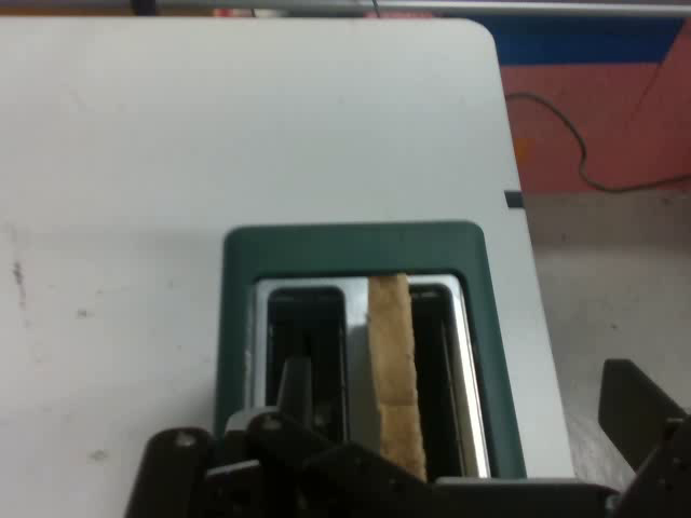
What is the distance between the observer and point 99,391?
43.7 cm

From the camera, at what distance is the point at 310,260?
30.8 centimetres

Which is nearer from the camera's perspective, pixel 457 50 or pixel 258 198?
pixel 258 198

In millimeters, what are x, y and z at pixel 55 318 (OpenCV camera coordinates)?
(-205, 43, 464)

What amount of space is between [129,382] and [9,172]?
21.9 centimetres

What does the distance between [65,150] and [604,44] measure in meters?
0.786

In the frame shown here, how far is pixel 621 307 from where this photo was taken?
117.3cm

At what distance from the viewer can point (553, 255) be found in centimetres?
122.9

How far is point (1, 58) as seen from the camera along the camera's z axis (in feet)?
1.974

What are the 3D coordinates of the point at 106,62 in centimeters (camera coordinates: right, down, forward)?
(-21.9, -17.9, 60.1)

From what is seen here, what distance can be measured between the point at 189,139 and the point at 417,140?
0.634 feet

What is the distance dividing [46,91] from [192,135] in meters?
0.142

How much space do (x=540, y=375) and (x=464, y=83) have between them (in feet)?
0.924

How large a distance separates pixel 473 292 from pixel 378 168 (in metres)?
0.260

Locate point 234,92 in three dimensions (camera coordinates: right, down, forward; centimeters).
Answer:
(-9.9, -14.8, 58.4)

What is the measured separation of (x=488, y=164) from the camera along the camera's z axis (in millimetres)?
545

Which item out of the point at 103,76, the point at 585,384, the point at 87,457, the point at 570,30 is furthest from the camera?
the point at 585,384

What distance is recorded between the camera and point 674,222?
4.197ft

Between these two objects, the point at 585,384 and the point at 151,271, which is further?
the point at 585,384

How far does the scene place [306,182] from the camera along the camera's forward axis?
532 millimetres

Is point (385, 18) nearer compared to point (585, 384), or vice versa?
point (385, 18)

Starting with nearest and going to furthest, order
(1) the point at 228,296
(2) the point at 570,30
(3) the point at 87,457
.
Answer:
(1) the point at 228,296 < (3) the point at 87,457 < (2) the point at 570,30

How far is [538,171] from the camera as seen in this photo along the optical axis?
1.260m
